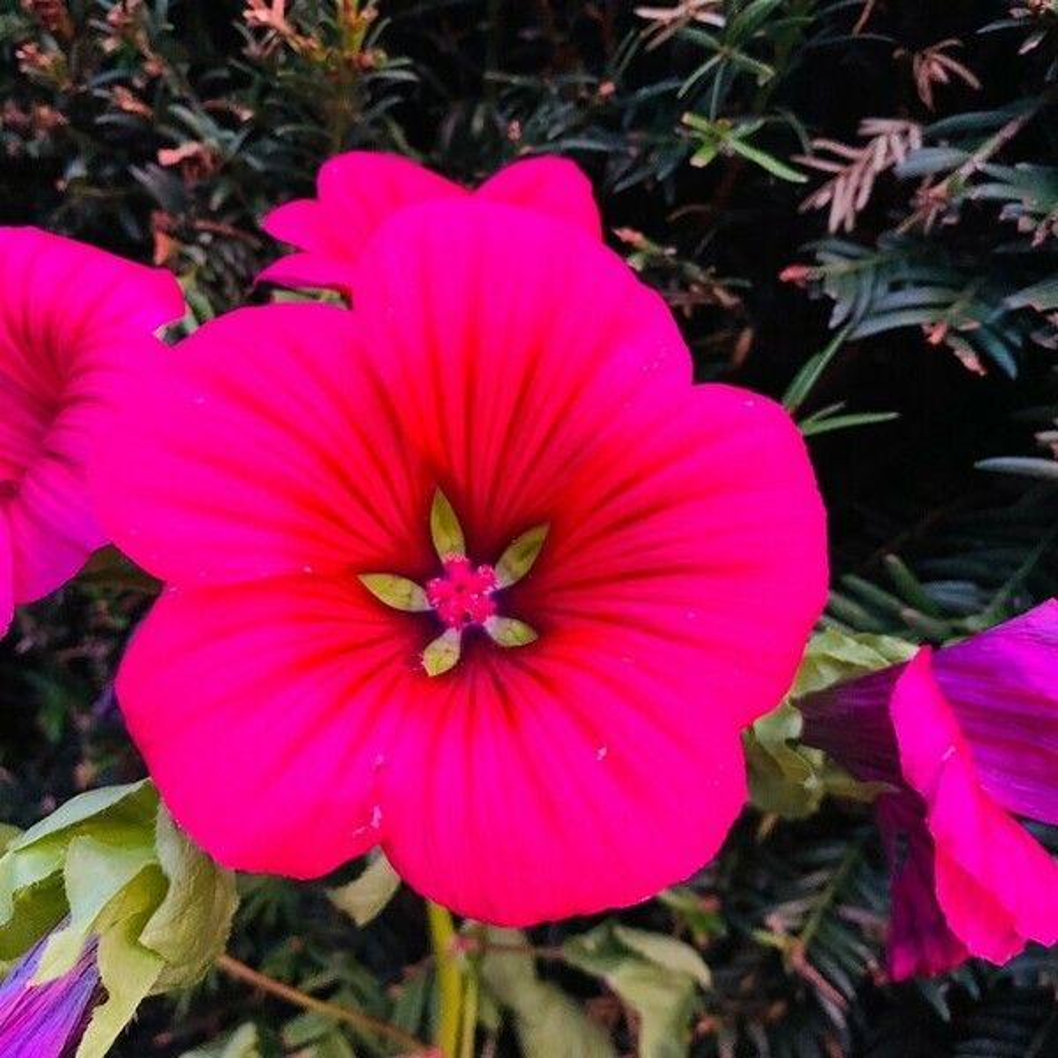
Let me know the depth of the flower center at pixel (461, 589). Measure in millimetres. No need to be exact.
191

how wide would u say the flower center at pixel (461, 589) is
Measure in millimetres. No need to be exact.
16

For the log: distance between the green leaf at pixel (189, 907) and the green leaflet at pixel (783, 725)? Measure in millimetres. No need to be exact.
64

Which sits closer to the camera, the stem at pixel (320, 1004) or the green leaflet at pixel (783, 725), in this frame?
green leaflet

